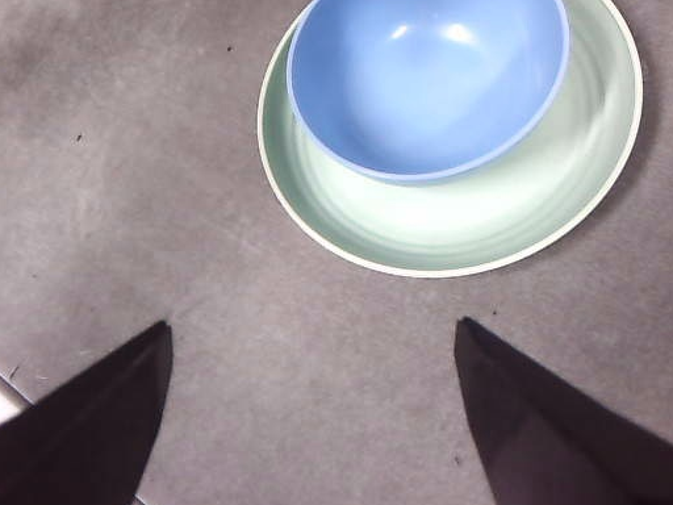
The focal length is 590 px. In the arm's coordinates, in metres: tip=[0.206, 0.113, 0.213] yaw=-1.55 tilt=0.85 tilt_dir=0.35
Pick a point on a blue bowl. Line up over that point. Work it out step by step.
Blue bowl: pixel (429, 55)
Going straight down, the gripper lands at: (444, 412)
Offset right in the image ≈ 0.009 m, after correcting for the viewing angle (in raw pixels, the point is left of the landing spot)
Offset up in the image ≈ 0.196 m
Image right, in the arm's axes = (cos(yaw), sin(yaw)) = (cos(-1.55), sin(-1.55)) = (0.021, -1.000)
Image up, in the arm's axes = (-sin(yaw), cos(yaw)) = (1.000, 0.021)
Move = offset right × image right + offset up × image up = 0.009 × (0.021, -1.000) + 0.196 × (1.000, 0.021) = (0.196, -0.005) m
Target = tip + move = (0.206, 0.113) + (0.196, -0.005) = (0.402, 0.108) m
Distance to move = √(0.196² + (-0.005)²) = 0.196 m
Already lined up (within 0.02 m)? 0.196 ≥ 0.02, so no
